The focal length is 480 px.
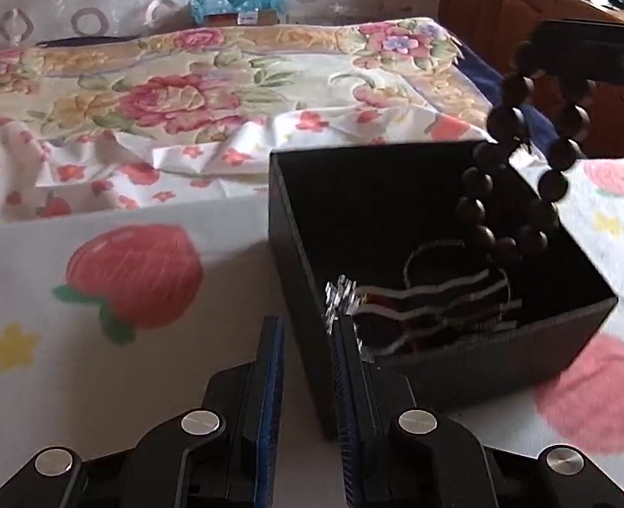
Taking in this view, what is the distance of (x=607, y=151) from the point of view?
1332 millimetres

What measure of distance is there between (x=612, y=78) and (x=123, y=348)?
223mm

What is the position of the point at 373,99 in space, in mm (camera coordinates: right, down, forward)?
(137, -339, 1017)

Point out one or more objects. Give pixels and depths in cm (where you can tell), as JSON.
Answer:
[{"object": "bracelet", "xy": [475, 180]}, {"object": "open black box", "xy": [465, 359], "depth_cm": 16.0}, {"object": "floral blanket", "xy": [170, 95], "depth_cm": 98.1}, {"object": "strawberry-print cloth", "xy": [38, 344], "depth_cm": 20.4}, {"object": "cluttered wooden cabinet", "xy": [512, 9], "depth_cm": 158.8}]

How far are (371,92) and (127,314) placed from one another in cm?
94.2

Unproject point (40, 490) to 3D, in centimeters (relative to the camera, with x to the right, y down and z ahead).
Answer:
(-4.2, 3.8, 6.0)

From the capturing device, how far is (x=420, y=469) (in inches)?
2.91

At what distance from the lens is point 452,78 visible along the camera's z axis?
1133 mm

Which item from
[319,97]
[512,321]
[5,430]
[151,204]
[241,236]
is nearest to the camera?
[5,430]

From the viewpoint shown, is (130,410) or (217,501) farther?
(130,410)

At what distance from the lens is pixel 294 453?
0.594 feet

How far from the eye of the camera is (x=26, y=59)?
3.364ft

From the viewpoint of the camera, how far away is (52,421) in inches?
6.98

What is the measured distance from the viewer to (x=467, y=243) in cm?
25.8

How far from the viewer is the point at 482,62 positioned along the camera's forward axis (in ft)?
3.952

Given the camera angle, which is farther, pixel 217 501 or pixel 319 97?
pixel 319 97

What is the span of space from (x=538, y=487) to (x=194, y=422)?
2.33 inches

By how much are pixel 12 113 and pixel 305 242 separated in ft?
2.978
